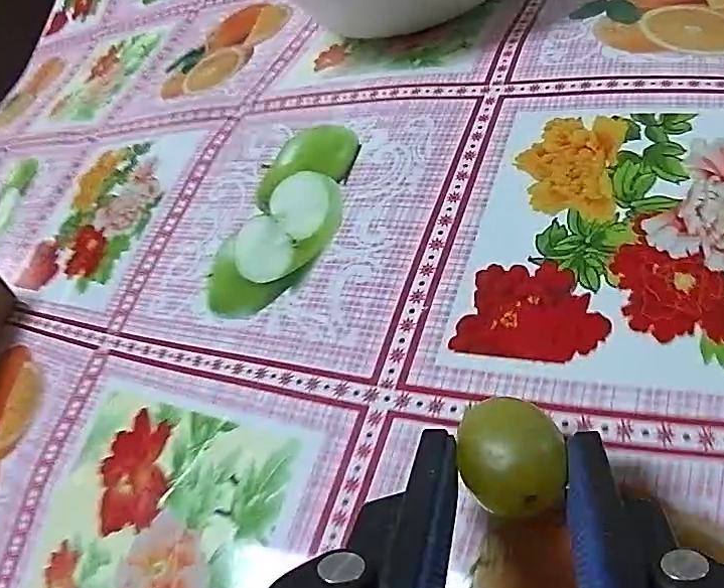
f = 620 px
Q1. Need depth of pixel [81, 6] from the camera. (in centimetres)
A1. It's roughly 48.3 cm from the lens.

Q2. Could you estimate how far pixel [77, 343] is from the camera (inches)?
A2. I'd estimate 9.2 in.

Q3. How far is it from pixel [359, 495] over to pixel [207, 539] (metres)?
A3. About 0.047 m, straight-line.

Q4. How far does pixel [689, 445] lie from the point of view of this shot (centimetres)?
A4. About 11.9 cm.

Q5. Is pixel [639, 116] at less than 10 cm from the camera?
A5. No

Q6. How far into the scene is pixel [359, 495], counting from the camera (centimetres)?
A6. Roughly 14.7 cm from the viewpoint.

